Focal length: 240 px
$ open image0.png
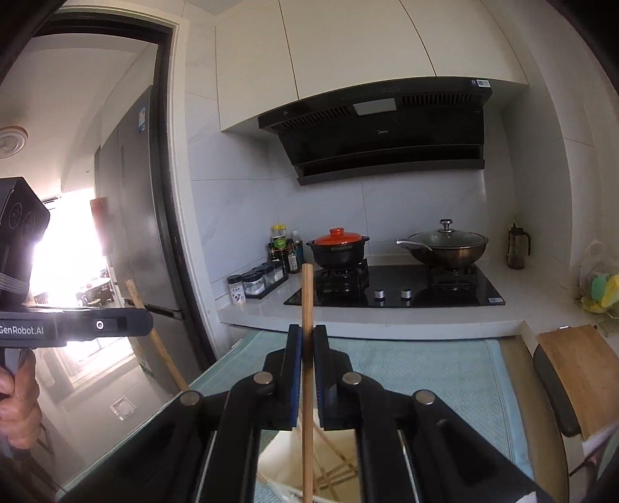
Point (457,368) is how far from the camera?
16.9 inches
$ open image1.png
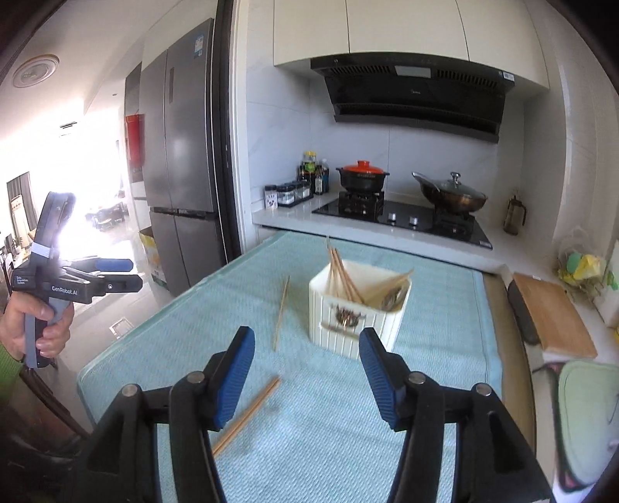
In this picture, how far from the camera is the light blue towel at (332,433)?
11.0 inches
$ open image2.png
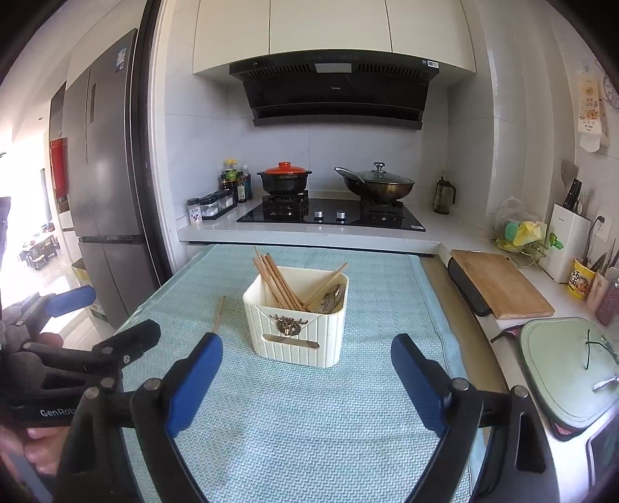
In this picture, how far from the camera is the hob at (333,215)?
37.8 inches
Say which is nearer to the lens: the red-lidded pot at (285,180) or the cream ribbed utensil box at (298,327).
The cream ribbed utensil box
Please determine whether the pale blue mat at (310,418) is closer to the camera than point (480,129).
Yes
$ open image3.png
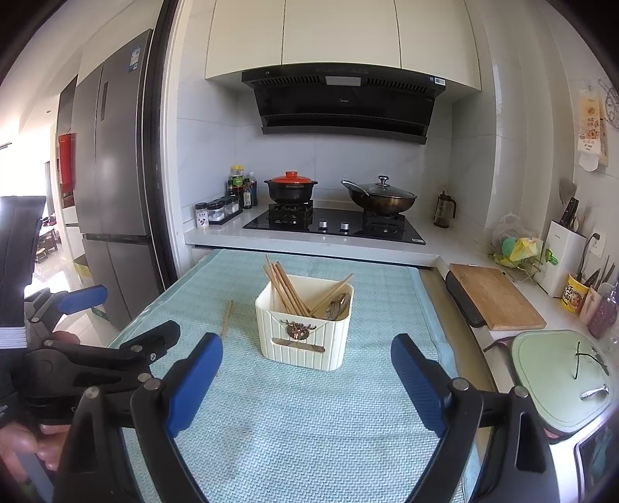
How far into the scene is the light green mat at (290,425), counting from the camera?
12.2 inches
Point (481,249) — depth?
30.9 inches
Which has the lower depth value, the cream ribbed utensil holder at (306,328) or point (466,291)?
The cream ribbed utensil holder at (306,328)
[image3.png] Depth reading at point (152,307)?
21.4 inches
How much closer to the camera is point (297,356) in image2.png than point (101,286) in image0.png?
110.0 inches
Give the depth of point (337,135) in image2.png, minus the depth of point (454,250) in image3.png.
12.6 inches
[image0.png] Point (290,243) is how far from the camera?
46.6 inches
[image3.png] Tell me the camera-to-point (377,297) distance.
24.8 inches
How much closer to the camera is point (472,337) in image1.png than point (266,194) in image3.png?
37.4 inches
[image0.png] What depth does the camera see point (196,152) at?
29.4 inches
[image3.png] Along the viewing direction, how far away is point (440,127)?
39.1 inches
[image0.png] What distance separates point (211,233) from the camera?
33.0 inches
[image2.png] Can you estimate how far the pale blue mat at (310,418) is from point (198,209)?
35.0 inches
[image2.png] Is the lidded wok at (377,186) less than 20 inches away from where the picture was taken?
No
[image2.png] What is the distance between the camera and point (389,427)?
10.8 inches
